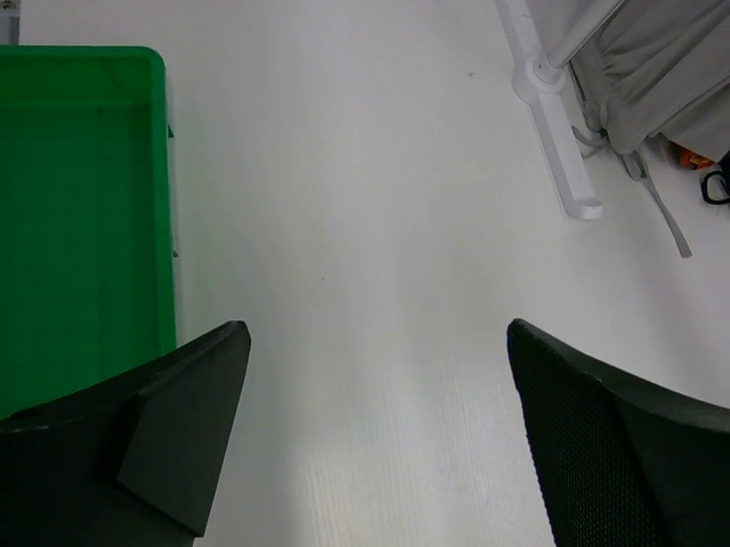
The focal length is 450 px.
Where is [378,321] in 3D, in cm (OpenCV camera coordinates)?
(0.7, 4.6, 42.8)

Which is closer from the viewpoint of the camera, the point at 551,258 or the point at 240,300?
the point at 240,300

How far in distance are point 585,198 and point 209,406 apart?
1.576 ft

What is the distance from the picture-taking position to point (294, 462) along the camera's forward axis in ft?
1.251

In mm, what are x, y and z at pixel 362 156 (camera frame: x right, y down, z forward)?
(-9, -125, 474)

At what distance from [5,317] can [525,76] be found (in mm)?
577

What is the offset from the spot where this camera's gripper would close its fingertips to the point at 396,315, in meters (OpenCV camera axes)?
(0.024, 0.020, 0.284)

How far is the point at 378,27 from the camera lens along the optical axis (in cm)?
52.4

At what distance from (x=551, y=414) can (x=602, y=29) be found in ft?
1.835

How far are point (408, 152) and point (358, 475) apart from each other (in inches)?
12.95

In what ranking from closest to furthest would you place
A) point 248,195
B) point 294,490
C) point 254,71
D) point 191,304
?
point 294,490 → point 191,304 → point 248,195 → point 254,71

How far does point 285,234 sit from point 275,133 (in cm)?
11.2

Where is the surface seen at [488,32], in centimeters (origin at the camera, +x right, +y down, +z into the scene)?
(14.8, -30.4, 55.4)

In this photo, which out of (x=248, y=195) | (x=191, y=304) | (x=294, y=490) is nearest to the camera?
(x=294, y=490)

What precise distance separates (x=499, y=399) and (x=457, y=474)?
8.0cm

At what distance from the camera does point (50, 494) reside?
0.208 feet

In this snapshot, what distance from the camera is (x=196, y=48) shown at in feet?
1.553

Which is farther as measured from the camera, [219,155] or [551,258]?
[551,258]

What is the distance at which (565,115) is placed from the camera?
519 millimetres

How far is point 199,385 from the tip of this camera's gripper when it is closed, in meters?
0.059

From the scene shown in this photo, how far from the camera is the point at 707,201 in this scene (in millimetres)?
545

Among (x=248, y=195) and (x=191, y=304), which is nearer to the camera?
(x=191, y=304)

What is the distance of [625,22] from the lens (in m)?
0.497

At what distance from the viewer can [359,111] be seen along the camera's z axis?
48.9cm

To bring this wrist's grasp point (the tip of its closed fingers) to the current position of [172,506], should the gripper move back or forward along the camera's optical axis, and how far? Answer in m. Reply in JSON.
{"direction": "back", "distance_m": 0.052}

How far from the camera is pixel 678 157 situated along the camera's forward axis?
1.827ft

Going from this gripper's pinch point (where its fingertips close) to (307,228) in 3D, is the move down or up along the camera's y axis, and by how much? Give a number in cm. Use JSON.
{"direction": "up", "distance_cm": 6.4}
